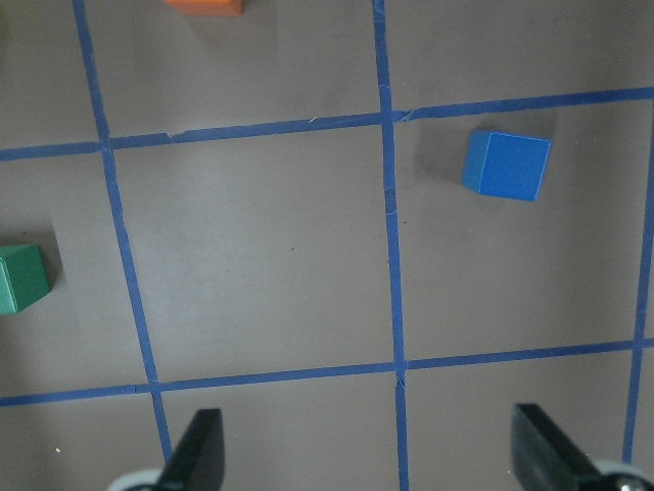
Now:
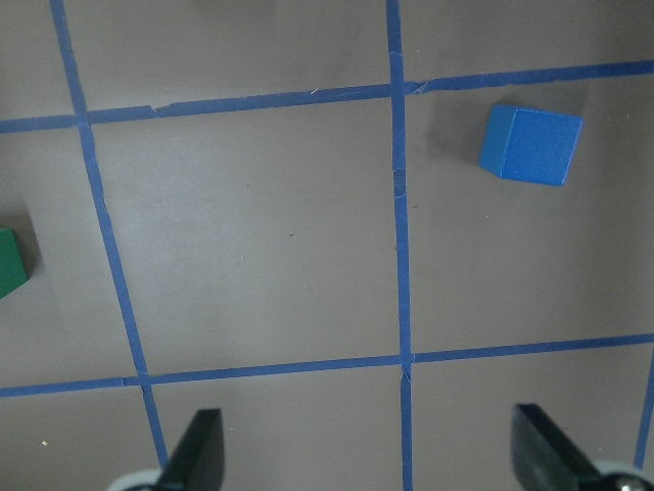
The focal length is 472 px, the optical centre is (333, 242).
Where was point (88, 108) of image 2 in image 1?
[111, 136]
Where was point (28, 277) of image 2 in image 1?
[50, 289]
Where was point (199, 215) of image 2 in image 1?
[209, 231]
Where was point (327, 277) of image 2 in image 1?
[325, 288]
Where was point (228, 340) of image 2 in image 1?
[233, 348]
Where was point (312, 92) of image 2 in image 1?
[310, 120]
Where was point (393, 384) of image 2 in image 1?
[388, 390]
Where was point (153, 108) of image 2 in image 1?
[169, 135]
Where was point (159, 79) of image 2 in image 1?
[175, 109]
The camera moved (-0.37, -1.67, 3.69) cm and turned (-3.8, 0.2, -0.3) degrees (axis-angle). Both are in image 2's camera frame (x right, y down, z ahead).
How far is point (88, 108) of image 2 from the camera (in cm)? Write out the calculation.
Match in image 1: (111, 136)
Lens distortion: small
Without the rotation = (111, 136) rotated by (3.8, -0.2, 0.3) degrees = (106, 101)
Disparity in x = 106 - 88 = 18 px
Pixels from centre = 106 - 333 = -227 px
Depth = (focal length * move right - pixels from centre * move ahead) / disparity = (472 * (-0.37) - (-227) * 3.69) / 18 = (-174.64 - (-837.63)) / 18 = 662.99 / 18 = 36.8 cm
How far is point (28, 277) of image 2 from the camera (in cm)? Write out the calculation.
Match in image 1: (50, 289)
Lens distortion: small
Without the rotation = (50, 289) rotated by (3.8, -0.2, 0.3) degrees = (49, 256)
Disparity in x = 49 - 28 = 21 px
Pixels from centre = 49 - 333 = -284 px
Depth = (focal length * move right - pixels from centre * move ahead) / disparity = (472 * (-0.37) - (-284) * 3.69) / 21 = (-174.64 - (-1047.96)) / 21 = 873.32 / 21 = 41.6 cm
